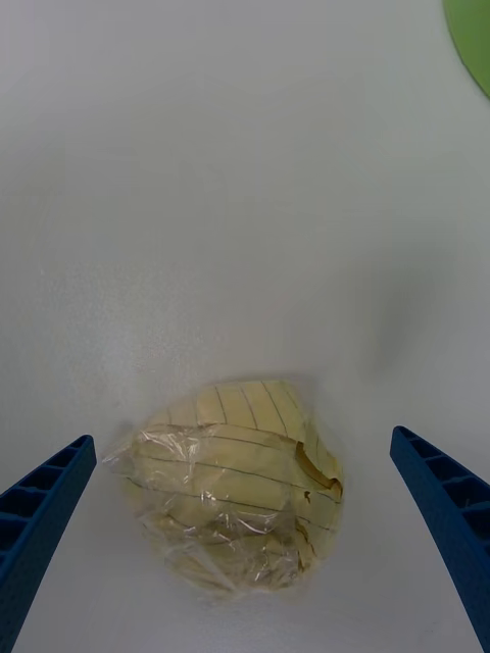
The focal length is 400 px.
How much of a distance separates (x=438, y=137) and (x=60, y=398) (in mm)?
189

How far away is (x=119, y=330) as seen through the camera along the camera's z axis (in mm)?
161

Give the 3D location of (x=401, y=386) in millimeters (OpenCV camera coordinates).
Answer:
(65, 23, 162)

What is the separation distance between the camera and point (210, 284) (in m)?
0.16

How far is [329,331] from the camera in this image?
0.532ft

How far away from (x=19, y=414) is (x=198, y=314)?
82mm

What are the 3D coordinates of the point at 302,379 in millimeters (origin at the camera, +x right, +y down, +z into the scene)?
(25, 20, 161)

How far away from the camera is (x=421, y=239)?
16.4 centimetres

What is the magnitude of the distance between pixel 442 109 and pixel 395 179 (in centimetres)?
3.6

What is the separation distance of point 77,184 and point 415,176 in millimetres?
140

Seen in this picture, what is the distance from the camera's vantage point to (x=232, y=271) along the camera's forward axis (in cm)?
16.3

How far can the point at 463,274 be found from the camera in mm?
164

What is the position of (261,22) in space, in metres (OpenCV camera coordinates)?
(0.009, -0.129, 0.167)

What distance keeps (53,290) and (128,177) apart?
0.06 m

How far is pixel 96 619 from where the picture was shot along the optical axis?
0.16 meters

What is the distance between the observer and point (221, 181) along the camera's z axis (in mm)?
164

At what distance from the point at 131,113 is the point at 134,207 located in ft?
0.13

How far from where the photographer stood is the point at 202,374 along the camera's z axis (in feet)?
0.53
